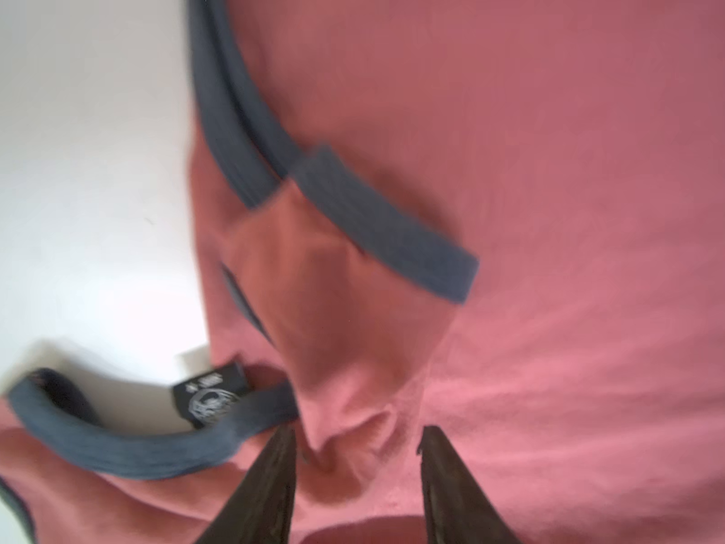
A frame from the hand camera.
What is the distance between the camera and the surface at (259,337) (mm)? A rough figure will do. Say it as you would aloud.
one hundred forty-seven millimetres
Tell me how far into the scene the black neck label sits, measured from the camera. In mm, please. A rough figure will do. Say it as you would aloud. If it isn't there, say unknown.
one hundred forty-three millimetres
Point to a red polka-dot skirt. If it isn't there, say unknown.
unknown
Camera distance of the surface at (336,421) (mm)? A rough figure will do. Say it as you would aloud.
one hundred twenty-three millimetres
